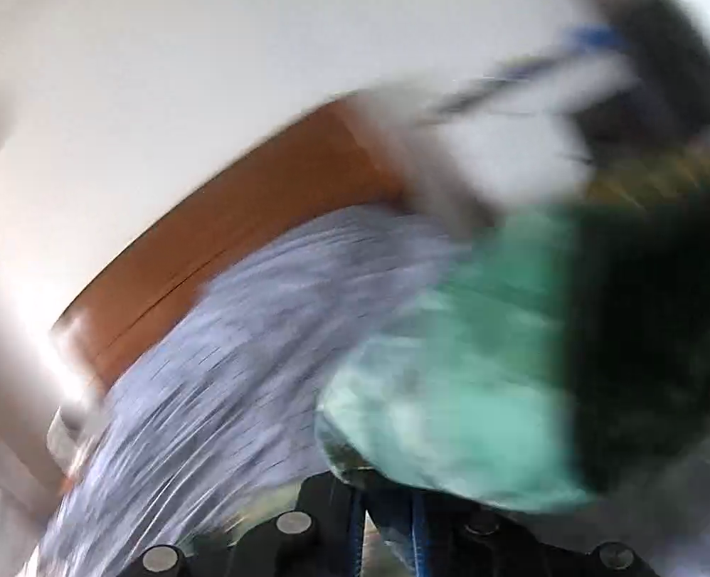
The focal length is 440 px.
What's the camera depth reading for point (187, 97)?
1.74 m
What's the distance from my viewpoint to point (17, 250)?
1.83 m
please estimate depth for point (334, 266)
1.42 m
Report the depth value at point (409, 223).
1.56 m
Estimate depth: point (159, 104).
1.73 m
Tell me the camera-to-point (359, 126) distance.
1.72 m
